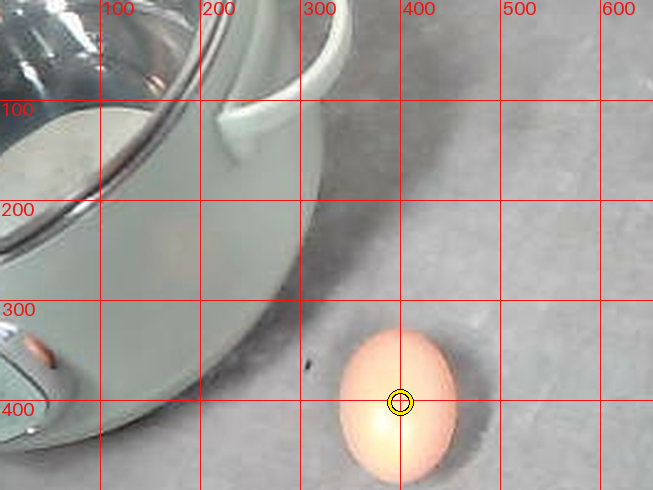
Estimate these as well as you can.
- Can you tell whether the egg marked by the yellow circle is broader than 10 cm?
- No.
